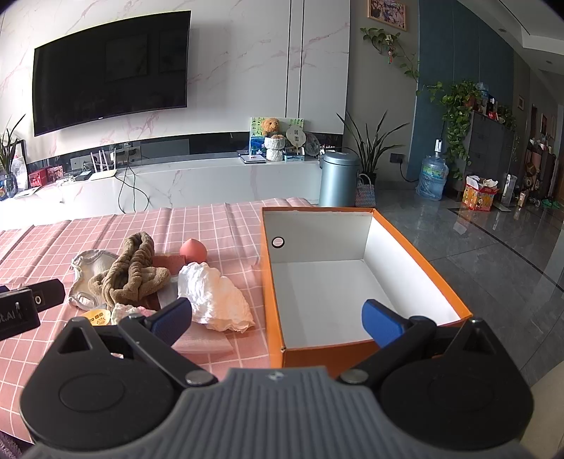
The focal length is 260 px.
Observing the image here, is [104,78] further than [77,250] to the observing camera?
Yes

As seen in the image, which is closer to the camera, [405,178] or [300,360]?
[300,360]

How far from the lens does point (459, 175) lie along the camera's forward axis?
217.2cm

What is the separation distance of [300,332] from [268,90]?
176.2 cm

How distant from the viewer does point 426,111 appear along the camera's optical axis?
203.0 cm

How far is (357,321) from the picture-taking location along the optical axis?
14.83 inches

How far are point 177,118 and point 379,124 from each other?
5.348 ft

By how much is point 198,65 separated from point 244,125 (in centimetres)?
55.5

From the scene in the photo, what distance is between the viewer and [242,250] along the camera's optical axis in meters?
0.545

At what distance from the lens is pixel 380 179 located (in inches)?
89.95

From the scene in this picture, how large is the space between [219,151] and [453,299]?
181.5 centimetres

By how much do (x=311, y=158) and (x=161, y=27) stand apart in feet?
4.657

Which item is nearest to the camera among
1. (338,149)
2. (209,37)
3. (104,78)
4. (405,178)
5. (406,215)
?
(104,78)

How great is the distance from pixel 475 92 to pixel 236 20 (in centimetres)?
231.8

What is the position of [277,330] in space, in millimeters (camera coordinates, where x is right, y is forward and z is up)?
(-1, 222, -81)

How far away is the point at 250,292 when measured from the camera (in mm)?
430

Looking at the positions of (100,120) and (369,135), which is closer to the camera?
(100,120)

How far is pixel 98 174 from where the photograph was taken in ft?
4.793

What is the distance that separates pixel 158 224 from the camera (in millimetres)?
638

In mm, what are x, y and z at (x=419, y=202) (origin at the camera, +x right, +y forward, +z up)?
(1247, 2094, 306)

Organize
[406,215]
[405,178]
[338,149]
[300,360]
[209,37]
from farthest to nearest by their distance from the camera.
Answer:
[405,178], [338,149], [406,215], [209,37], [300,360]

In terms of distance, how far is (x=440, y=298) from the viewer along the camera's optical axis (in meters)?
0.282

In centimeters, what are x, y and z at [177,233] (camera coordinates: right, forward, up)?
(-23.7, 59.9, 0.9)
